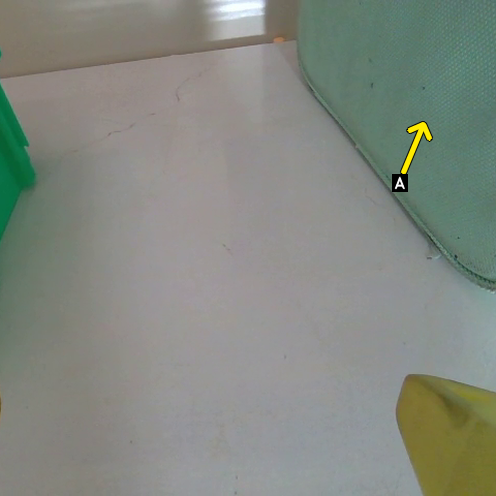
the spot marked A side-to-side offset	Right by 10.9 cm
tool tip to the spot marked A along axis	13.4 cm
